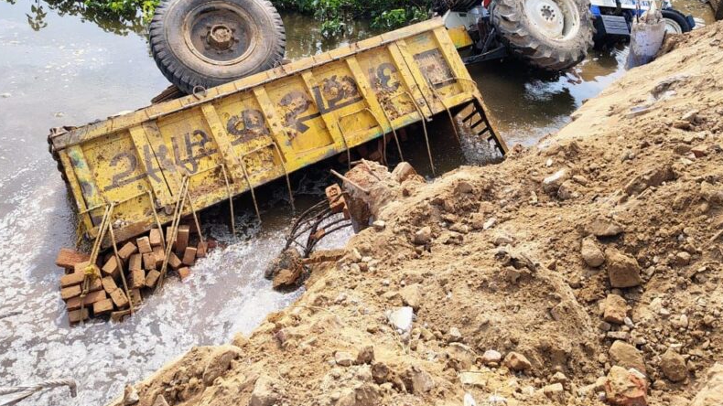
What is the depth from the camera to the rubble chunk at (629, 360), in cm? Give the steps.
Opposite edges: (608, 351), (645, 363)
Physical size across the line of sight: about 19.9 cm
Apparent size = sqrt((645 - 608)^2 + (363 - 351)^2) = 39 px
Focal length: about 650 px
Distance from the camera = focal length * physical size / apparent size = 650 * 19.9 / 39 = 331.7 cm
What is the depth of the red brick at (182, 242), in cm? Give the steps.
Opposite edges: (183, 224), (180, 255)
Physical size across the line of sight: about 26.4 cm
Apparent size = sqrt((183 - 180)^2 + (255 - 224)^2) = 31 px
Distance from the camera = focal length * physical size / apparent size = 650 * 26.4 / 31 = 553.5 cm
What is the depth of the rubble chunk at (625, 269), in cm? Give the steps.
Opposite edges: (617, 250), (617, 288)
Physical size across the line of sight: about 22.0 cm
Apparent size = 288 - 250 = 38 px
Distance from the camera = focal length * physical size / apparent size = 650 * 22.0 / 38 = 376.3 cm
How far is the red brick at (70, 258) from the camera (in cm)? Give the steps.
Opposite edges: (58, 251), (87, 261)
Physical size across the line of sight: about 24.2 cm
Apparent size = sqrt((87 - 58)^2 + (261 - 251)^2) = 31 px
Distance from the camera = focal length * physical size / apparent size = 650 * 24.2 / 31 = 507.4 cm
